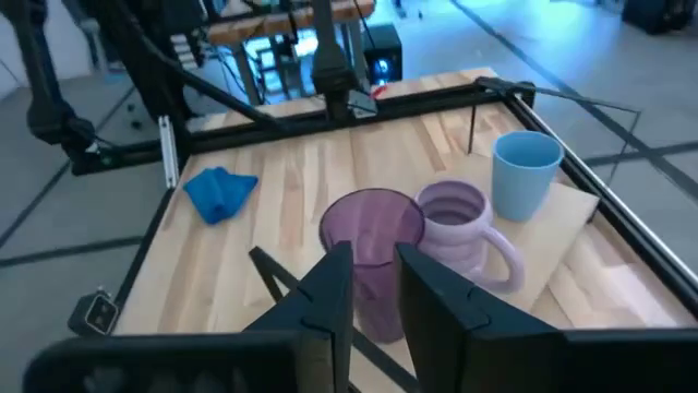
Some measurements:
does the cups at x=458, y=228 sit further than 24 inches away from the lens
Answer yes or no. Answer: No.
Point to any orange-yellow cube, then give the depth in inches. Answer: No orange-yellow cube in view, so I can't say.
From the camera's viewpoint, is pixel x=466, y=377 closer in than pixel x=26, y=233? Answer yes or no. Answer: Yes.
